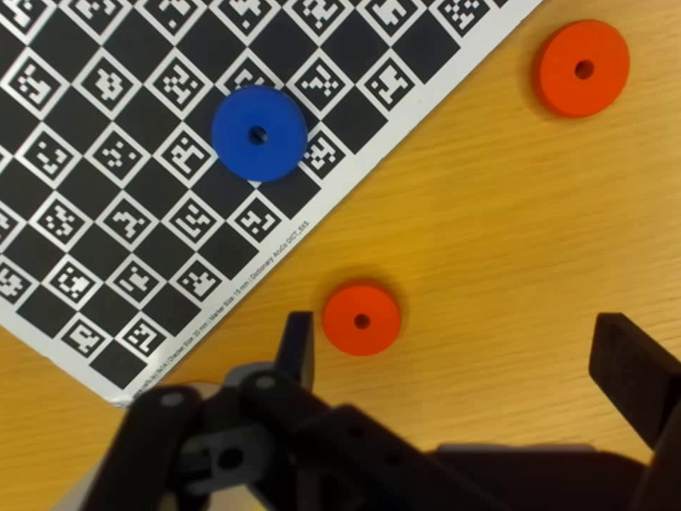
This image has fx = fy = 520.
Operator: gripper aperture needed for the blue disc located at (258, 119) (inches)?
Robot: About 1.5 in
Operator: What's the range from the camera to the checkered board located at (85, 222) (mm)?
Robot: About 226 mm
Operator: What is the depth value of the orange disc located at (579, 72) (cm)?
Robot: About 21.3 cm
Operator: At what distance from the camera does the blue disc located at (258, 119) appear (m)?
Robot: About 0.204 m
